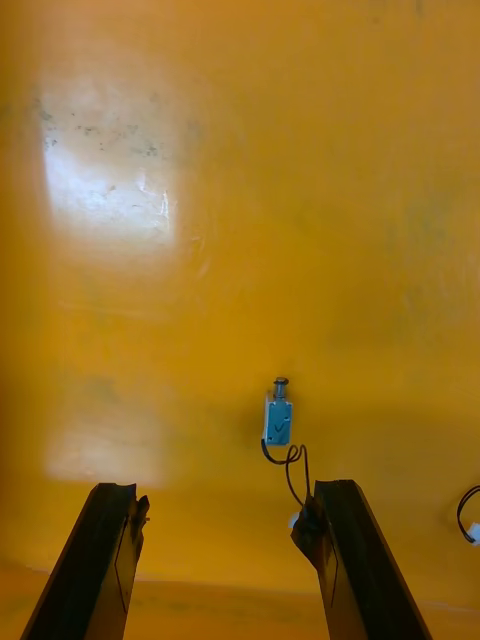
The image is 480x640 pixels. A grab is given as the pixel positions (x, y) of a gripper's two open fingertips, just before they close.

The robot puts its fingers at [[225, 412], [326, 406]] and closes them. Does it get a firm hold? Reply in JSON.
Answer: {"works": true}

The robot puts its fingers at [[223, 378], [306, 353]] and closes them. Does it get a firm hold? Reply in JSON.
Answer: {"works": false, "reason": "misses"}

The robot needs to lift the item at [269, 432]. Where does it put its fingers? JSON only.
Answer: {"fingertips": [[239, 409], [314, 411]]}

